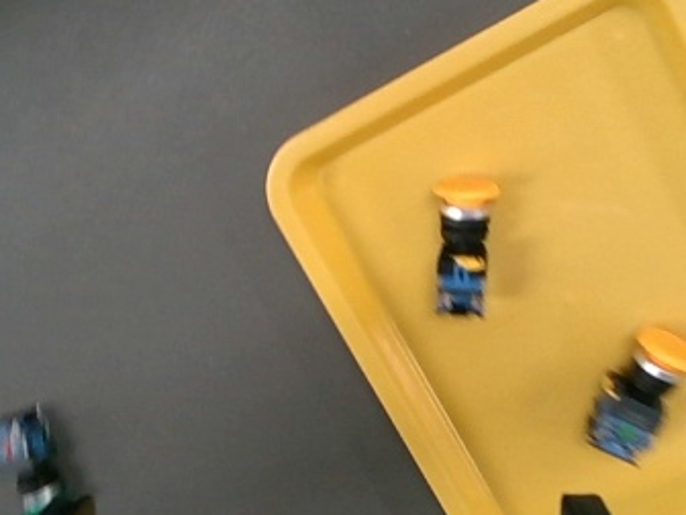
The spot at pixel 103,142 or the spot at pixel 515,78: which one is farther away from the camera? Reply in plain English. The spot at pixel 103,142 is farther.
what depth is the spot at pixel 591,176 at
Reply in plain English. Maybe 18.3 in.
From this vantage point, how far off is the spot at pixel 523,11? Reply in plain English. Looks like 16.7 in.
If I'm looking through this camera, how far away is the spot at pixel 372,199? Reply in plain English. The spot at pixel 372,199 sits about 19.6 in away.
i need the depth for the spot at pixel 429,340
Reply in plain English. Looks like 20.4 in.
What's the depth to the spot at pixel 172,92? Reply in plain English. About 20.1 in from the camera.
